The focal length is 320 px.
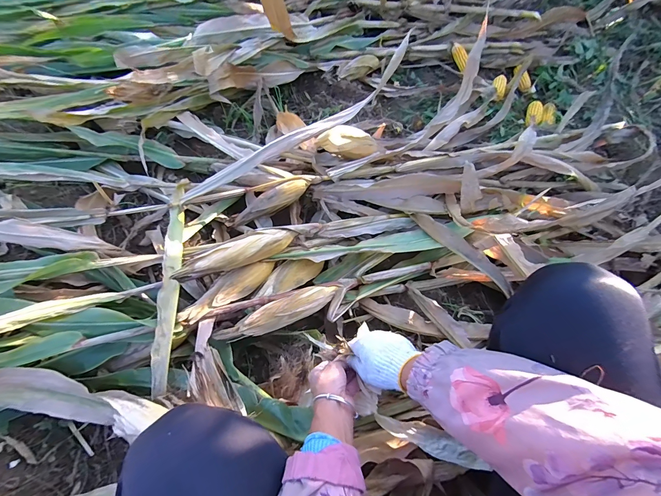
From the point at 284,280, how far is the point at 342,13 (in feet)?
4.09

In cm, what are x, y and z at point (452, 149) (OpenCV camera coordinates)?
(40.3, -32.6, 104.9)

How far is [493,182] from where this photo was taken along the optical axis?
0.92 m

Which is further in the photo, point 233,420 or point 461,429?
point 233,420

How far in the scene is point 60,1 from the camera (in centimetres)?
116.3

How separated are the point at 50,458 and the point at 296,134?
85.1cm

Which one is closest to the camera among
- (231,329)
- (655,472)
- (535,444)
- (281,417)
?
(655,472)

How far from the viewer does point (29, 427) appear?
24.86 inches

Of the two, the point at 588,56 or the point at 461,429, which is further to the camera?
the point at 588,56

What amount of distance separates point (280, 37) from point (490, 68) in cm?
88.6

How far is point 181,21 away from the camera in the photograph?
1.23 m

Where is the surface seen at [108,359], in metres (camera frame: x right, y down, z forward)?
(-0.462, 0.232, 0.662)

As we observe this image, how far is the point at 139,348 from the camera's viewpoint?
0.66 m

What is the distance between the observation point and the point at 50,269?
27.35 inches

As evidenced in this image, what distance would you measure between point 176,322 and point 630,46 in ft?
7.17

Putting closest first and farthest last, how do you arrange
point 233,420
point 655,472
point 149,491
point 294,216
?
1. point 655,472
2. point 149,491
3. point 233,420
4. point 294,216

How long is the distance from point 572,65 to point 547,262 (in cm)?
109.6

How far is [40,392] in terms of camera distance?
23.75 inches

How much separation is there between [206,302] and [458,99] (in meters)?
0.88

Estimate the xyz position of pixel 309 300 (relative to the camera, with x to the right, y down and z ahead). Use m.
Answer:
(-0.043, 0.110, 0.670)

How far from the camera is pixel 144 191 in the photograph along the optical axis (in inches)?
36.13

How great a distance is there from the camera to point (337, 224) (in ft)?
2.72

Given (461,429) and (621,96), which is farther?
(621,96)
